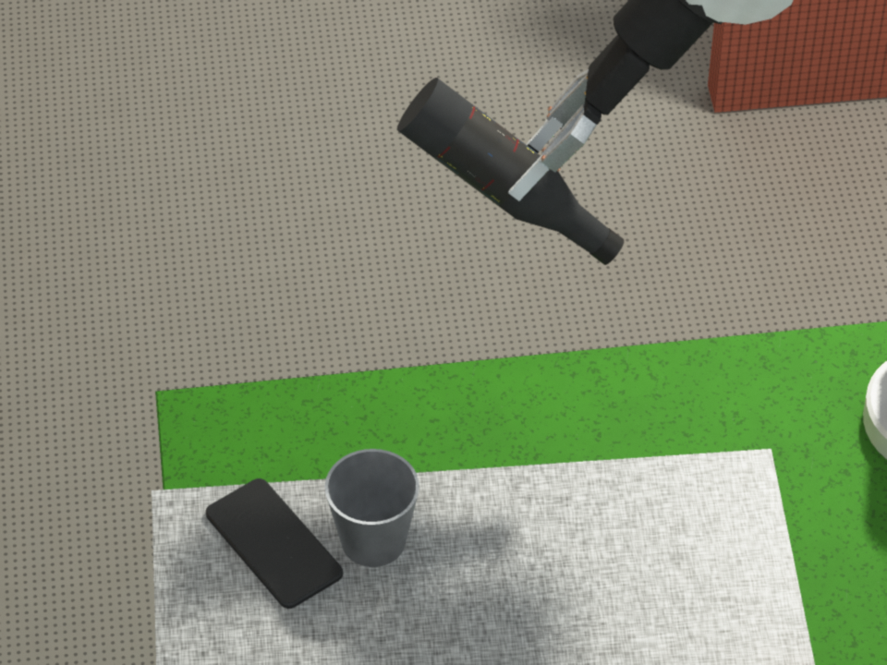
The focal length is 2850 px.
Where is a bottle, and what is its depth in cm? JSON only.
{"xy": [500, 167], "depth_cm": 256.8}
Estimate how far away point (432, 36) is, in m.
4.14
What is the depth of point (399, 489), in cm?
267.0
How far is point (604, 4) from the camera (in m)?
4.18
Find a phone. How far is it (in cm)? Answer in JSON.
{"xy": [273, 543], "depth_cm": 267.9}
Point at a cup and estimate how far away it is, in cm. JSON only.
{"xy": [372, 504], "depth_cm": 269.8}
